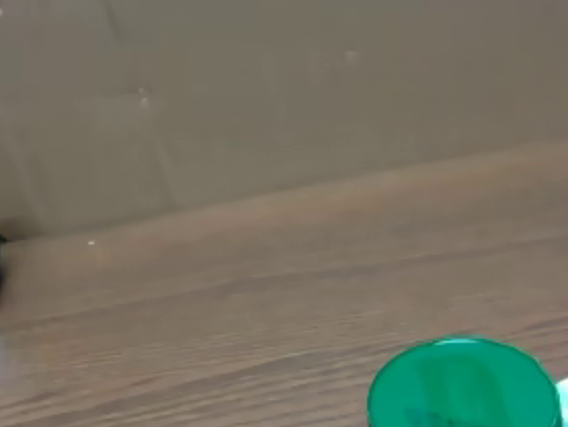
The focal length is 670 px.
The z-distance from the camera to pixel (177, 228) is 61.7cm.
The vector from pixel (17, 33) to pixel (226, 101) has a length of 19.7cm.
Measured from the camera, pixel (206, 267) is 53.9cm away.
